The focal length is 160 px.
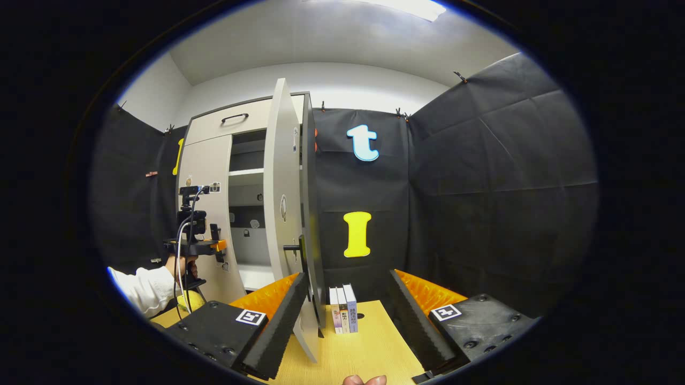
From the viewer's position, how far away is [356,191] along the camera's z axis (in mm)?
811

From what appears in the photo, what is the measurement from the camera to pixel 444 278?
599 millimetres

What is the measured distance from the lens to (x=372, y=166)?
813 mm

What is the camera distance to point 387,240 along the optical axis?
842mm

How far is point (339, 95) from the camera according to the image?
780 millimetres

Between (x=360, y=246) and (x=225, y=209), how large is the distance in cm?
67.0

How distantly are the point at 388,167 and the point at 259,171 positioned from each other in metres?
0.649

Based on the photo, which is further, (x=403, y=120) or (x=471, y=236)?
(x=403, y=120)

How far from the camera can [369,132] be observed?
31.27 inches

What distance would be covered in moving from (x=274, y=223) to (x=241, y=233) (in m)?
0.574

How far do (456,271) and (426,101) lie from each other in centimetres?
129.8

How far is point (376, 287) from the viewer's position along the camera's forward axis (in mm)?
850

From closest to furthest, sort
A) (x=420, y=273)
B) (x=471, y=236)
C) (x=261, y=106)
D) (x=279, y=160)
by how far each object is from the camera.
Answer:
(x=279, y=160)
(x=261, y=106)
(x=471, y=236)
(x=420, y=273)

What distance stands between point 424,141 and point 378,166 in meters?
0.312

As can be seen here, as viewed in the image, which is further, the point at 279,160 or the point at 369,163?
the point at 369,163

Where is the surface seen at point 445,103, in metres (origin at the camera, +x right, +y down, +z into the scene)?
(0.514, -0.580, 0.490)

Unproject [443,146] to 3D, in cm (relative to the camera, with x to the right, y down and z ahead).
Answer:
(48.3, -32.3, 60.8)

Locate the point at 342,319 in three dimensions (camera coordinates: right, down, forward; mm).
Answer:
(-3, 492, 456)

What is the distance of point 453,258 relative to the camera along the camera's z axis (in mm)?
576

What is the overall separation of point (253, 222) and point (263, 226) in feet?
0.171

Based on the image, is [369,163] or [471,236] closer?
[471,236]

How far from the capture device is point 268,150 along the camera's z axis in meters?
0.203

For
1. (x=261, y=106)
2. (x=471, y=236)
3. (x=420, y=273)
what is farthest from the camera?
(x=420, y=273)
